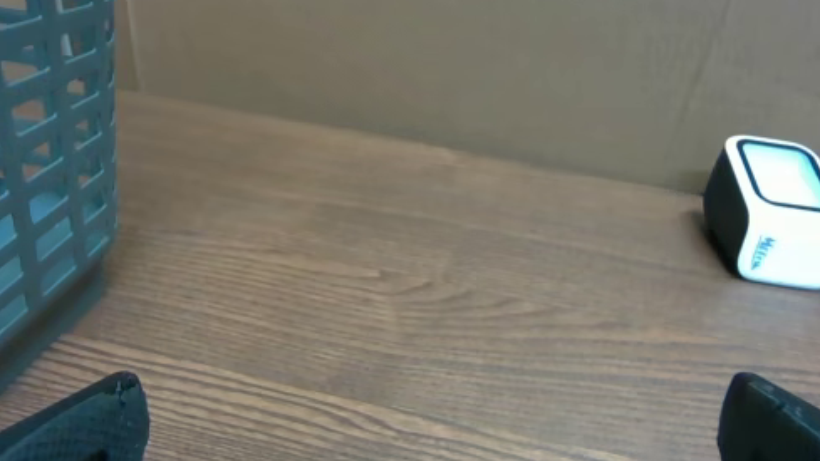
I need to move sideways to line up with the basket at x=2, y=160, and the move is 7 inches to the left.
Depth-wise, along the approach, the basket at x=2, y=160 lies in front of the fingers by 6 inches.
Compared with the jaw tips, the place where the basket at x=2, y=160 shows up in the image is higher.
